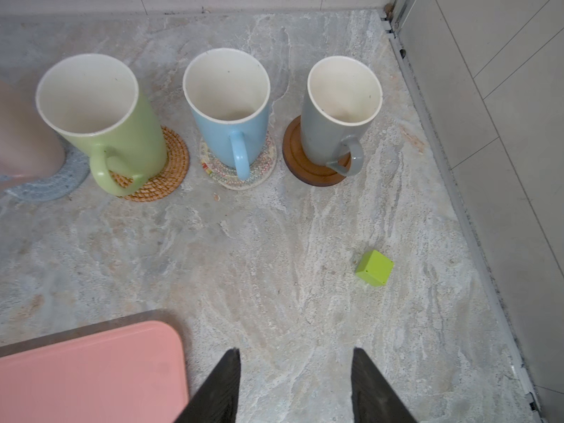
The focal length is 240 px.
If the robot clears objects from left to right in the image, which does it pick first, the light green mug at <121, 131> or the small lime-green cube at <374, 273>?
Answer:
The light green mug
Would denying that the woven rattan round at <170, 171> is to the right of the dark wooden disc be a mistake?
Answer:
No
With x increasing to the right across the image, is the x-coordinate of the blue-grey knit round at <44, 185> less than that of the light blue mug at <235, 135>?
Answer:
Yes
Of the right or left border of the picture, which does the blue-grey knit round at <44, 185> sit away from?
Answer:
Right
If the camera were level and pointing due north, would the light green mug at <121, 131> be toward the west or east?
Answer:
West
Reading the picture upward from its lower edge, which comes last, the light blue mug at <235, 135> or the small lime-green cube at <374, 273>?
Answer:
The light blue mug
